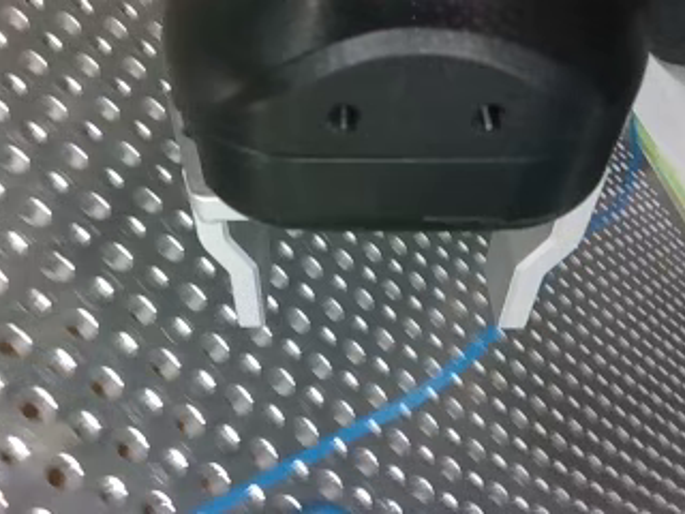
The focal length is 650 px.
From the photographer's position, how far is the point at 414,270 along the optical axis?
1.017 ft

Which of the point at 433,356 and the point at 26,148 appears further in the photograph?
the point at 433,356

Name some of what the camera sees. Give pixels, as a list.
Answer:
- blue cable (407, 399)

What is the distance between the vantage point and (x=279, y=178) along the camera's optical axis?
0.086 m

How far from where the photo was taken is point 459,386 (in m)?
0.290

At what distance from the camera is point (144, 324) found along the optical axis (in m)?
0.207

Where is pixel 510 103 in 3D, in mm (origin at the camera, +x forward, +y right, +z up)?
(76, 19, 18)

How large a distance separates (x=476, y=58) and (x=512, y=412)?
26.2cm

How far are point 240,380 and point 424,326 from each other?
4.15 inches

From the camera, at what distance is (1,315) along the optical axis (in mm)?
181

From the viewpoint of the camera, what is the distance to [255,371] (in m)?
0.225

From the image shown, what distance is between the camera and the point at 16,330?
181 mm

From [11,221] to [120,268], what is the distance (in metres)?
0.035

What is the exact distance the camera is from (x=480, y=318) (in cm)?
32.7

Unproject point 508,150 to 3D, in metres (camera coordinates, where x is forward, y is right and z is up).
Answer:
(0.082, 0.021, 0.013)

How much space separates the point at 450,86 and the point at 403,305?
22.4 centimetres

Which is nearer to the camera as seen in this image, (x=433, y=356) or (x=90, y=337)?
(x=90, y=337)

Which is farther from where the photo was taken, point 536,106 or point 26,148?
point 26,148
